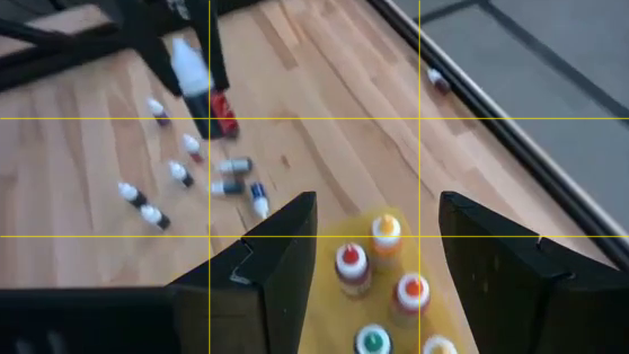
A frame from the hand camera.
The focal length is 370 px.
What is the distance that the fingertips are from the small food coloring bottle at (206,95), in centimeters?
10.5 centimeters
